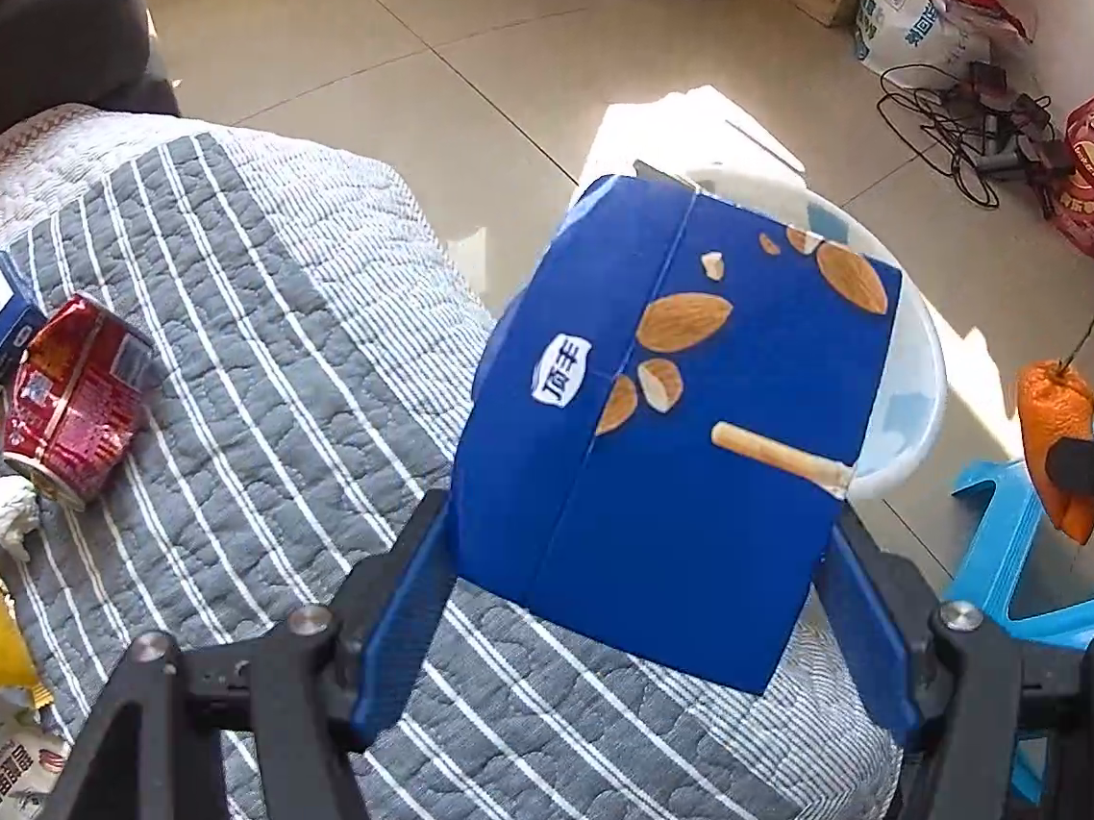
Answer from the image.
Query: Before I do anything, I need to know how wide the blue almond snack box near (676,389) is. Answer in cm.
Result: Approximately 6.8 cm.
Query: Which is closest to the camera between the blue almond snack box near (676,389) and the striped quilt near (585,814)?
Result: The blue almond snack box.
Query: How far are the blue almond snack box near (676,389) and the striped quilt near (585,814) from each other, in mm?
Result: Approximately 179 mm.
